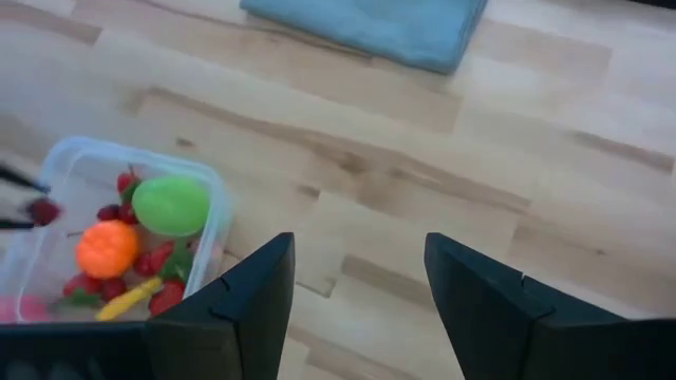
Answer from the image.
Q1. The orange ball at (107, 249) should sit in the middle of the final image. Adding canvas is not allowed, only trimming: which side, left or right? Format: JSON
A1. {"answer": "right"}

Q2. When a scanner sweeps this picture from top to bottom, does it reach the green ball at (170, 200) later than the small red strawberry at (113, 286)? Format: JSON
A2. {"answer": "no"}

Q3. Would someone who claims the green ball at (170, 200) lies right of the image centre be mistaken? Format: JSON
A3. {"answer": "yes"}

